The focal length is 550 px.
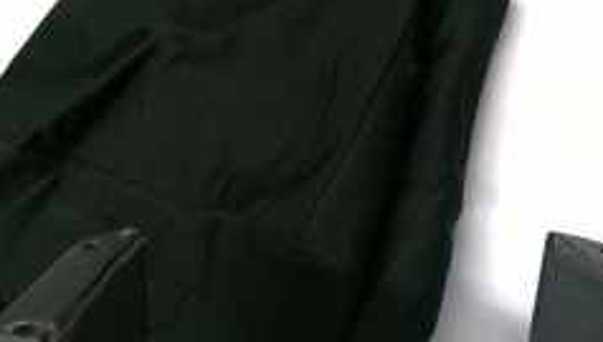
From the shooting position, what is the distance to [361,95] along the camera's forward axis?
13.7 centimetres

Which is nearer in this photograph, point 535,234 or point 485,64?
point 535,234

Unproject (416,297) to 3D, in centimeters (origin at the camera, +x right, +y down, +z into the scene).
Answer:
(2.4, 2.7, 11.5)

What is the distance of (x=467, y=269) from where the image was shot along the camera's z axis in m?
0.12

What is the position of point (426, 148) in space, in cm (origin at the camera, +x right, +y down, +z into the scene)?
(2.9, -0.5, 13.1)

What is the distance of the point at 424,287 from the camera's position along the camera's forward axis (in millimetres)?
116

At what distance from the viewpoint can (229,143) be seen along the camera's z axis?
147 millimetres

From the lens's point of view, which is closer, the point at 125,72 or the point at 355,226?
the point at 355,226

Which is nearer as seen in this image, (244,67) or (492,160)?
(492,160)

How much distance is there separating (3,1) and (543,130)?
241 mm

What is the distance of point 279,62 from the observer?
150 millimetres

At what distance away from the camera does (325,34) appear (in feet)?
0.49

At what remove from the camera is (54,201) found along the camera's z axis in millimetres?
158

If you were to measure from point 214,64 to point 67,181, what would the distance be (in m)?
0.06

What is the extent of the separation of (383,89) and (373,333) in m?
0.06

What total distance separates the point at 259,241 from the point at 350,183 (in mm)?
25

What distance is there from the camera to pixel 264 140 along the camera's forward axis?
0.468 ft

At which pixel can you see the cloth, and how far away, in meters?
(257, 171), 0.140 meters
